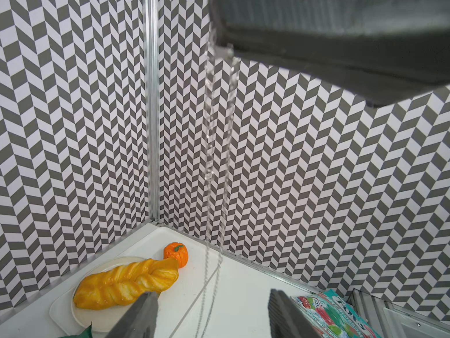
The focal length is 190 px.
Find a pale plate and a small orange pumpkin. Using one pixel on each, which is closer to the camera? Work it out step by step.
Pale plate: pixel (85, 316), depth ≈ 41.7 cm
Small orange pumpkin: pixel (176, 255), depth ≈ 52.8 cm
Depths: 41.7 < 52.8
Closer to the camera: pale plate
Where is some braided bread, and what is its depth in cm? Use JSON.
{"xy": [127, 283], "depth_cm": 43.9}
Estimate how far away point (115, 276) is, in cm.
45.6
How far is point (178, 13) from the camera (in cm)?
52.0
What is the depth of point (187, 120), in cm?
60.9
